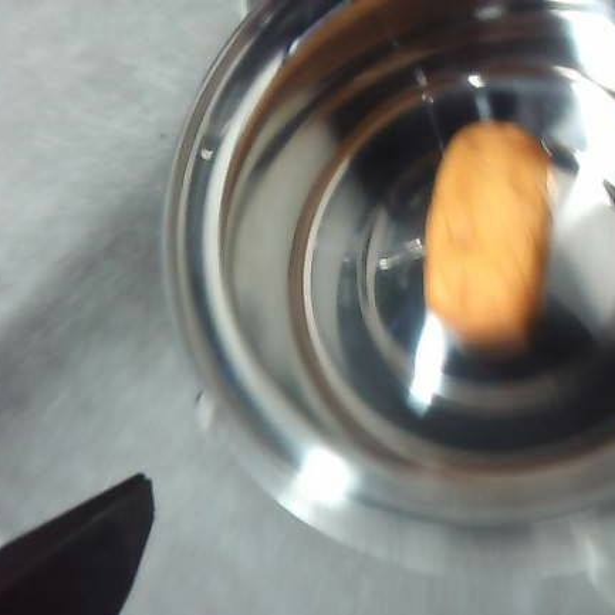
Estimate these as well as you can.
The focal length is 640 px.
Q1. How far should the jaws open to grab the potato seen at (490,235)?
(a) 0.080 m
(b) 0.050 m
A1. b

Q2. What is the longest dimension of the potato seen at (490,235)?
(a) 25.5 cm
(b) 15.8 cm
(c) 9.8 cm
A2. c

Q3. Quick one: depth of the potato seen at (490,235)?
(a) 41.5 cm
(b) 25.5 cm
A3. b

